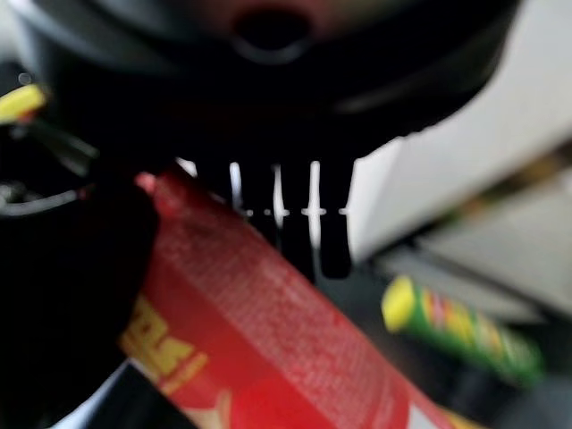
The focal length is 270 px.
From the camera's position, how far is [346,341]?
0.088 meters

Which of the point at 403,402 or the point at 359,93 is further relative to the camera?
the point at 403,402

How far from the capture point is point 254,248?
0.277ft

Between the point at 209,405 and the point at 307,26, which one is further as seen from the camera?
the point at 209,405

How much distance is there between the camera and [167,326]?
7.6 cm

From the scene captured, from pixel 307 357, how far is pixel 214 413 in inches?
1.22

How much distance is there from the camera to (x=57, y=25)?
0.140 feet

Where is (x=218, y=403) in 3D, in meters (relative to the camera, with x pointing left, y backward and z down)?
(0.019, -0.078, 0.052)

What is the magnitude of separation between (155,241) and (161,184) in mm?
16

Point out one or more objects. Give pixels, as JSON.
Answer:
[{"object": "red can", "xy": [269, 340]}, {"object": "green can", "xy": [460, 330]}]

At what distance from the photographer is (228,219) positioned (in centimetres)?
8.3

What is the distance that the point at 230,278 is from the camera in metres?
0.080

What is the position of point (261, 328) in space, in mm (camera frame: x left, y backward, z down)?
(7, -79, 31)

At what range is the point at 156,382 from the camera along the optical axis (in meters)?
0.079

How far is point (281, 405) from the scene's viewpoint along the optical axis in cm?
7.8

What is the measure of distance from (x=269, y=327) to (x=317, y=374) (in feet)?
0.067

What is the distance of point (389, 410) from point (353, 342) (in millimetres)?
23
